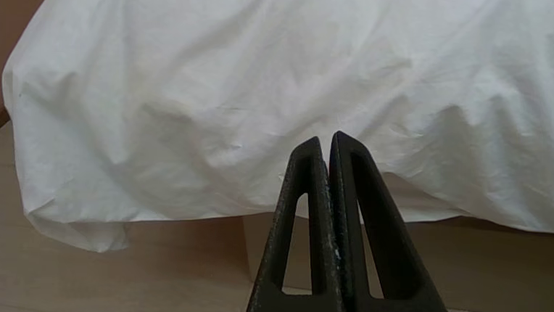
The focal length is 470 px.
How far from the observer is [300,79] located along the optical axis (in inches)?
20.31

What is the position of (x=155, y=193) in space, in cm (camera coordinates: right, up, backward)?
(-15.6, -4.8, -61.4)

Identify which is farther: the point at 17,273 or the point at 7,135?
the point at 7,135

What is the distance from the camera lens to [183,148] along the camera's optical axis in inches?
22.16

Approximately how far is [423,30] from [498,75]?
0.278 feet

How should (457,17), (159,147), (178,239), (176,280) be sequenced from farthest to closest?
(178,239), (176,280), (159,147), (457,17)

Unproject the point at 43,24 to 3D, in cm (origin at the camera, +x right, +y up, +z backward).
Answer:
(-27.0, 15.2, -55.7)

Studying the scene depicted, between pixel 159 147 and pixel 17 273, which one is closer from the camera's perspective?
pixel 159 147

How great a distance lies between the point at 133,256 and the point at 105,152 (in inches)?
18.96

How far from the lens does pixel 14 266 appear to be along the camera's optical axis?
994 millimetres

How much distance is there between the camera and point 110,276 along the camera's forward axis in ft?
3.15

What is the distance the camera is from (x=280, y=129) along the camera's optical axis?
0.52 meters

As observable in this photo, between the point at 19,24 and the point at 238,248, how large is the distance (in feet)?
3.40

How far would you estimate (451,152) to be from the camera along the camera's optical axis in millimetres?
500

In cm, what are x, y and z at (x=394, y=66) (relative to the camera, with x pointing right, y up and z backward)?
(11.8, 9.0, -47.8)

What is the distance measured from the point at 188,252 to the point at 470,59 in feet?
2.35

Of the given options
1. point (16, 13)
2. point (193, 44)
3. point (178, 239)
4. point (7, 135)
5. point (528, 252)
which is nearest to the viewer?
point (193, 44)

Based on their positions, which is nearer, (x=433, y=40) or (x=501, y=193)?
(x=433, y=40)

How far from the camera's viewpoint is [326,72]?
1.654 ft

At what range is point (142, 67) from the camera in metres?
0.54

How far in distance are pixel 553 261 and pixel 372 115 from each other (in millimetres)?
472

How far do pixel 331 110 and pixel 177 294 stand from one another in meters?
0.58

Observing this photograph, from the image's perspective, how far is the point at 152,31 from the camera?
21.37 inches
